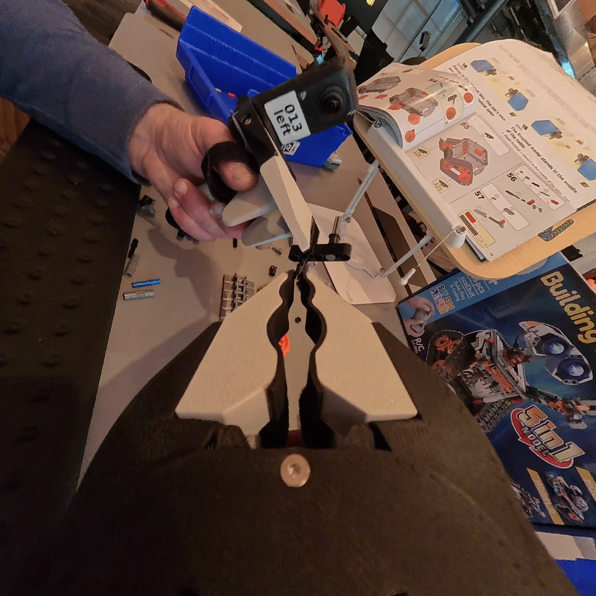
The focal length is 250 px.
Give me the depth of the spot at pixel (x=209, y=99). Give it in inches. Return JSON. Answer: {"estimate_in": 16.2}
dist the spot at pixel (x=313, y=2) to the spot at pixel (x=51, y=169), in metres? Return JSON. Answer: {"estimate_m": 6.824}
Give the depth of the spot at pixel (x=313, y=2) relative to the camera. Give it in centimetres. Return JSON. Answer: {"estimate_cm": 454.7}
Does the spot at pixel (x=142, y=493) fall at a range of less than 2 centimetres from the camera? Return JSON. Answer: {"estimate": false}
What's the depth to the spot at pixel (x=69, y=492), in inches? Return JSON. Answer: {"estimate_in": 5.8}
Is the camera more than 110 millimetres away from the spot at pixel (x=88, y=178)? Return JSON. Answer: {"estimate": true}
